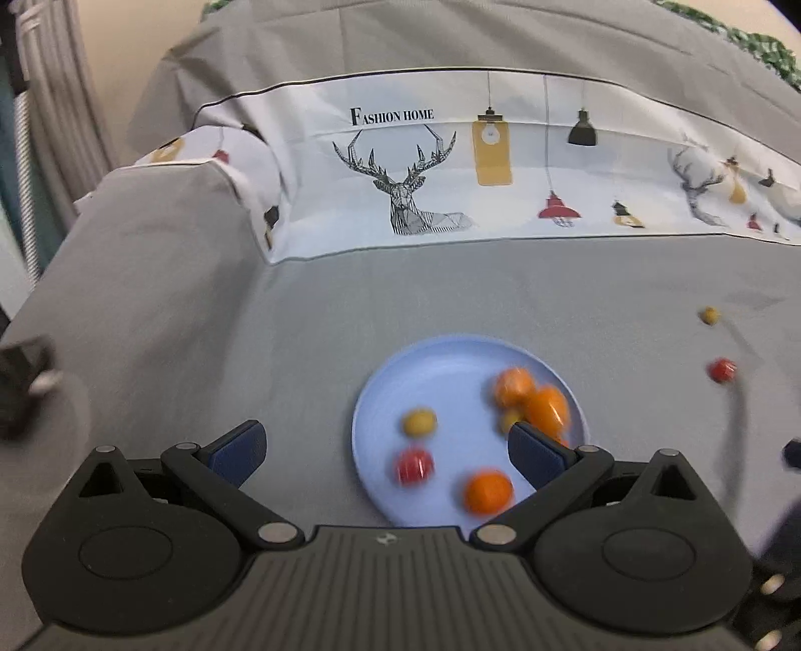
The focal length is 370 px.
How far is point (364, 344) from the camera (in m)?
0.39
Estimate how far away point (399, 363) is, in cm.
34.6
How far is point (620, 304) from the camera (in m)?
0.42
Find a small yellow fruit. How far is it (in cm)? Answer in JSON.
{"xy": [421, 421], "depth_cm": 30.7}
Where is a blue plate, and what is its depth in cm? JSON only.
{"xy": [449, 374], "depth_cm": 35.3}
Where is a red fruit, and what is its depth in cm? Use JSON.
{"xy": [415, 464], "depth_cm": 27.7}
